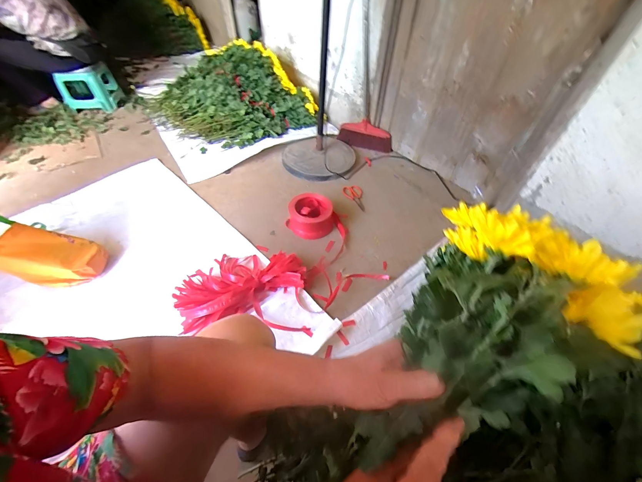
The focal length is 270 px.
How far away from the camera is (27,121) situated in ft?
5.475

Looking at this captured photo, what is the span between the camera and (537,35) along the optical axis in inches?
38.23

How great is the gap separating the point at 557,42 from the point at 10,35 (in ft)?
8.073

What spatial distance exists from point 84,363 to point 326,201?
1.044m

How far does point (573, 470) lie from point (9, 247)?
1.561 meters

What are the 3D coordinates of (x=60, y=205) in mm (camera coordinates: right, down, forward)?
(-1195, -166, 1256)

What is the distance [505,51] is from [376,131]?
0.732 metres

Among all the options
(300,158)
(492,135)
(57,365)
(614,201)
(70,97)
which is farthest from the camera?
(70,97)

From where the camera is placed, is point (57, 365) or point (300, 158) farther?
point (300, 158)

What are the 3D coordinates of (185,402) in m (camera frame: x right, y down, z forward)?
(-0.154, 0.183, 0.310)

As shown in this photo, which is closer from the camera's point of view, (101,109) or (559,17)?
(559,17)

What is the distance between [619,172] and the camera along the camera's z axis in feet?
2.712

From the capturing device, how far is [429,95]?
1.383 m

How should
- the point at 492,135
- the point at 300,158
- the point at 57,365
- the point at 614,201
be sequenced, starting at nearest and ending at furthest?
1. the point at 57,365
2. the point at 614,201
3. the point at 492,135
4. the point at 300,158

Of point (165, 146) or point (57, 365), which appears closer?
point (57, 365)

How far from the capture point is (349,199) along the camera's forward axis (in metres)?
1.372

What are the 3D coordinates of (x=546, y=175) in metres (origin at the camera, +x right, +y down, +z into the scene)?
(0.805, -0.235, 0.977)

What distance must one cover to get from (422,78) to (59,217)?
70.87 inches

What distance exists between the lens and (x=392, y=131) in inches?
65.37

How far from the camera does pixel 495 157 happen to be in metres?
1.311

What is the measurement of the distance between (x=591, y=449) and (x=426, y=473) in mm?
475

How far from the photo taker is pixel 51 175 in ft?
4.684

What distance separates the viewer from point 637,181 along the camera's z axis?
2.653ft
